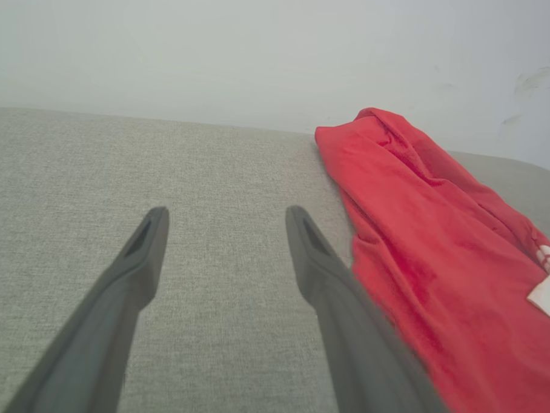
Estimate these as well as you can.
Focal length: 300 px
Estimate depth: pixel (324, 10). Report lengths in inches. Approx. 18.8 in
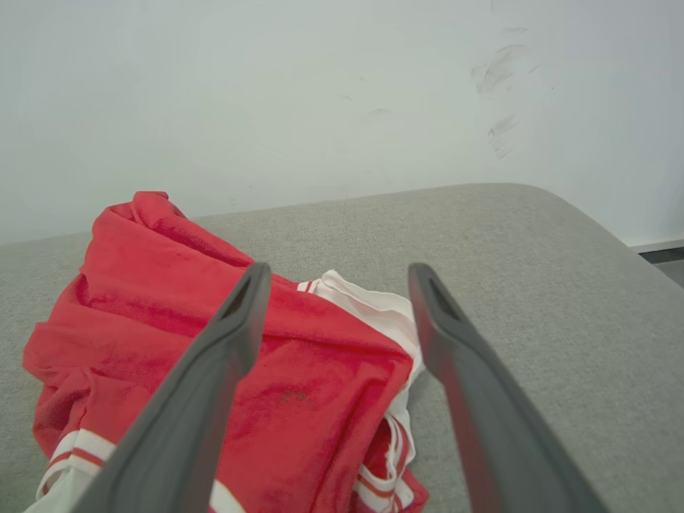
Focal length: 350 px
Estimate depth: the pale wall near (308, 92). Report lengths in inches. Approx. 20.5 in
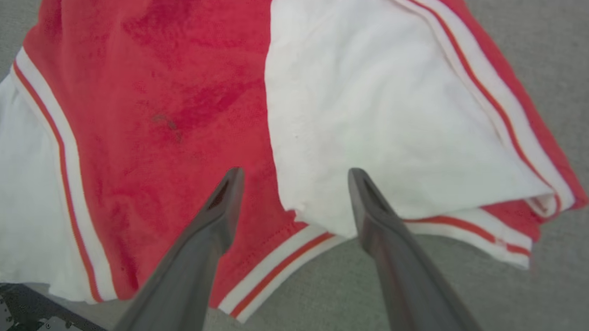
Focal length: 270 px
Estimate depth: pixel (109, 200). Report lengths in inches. Approx. 5.7 in
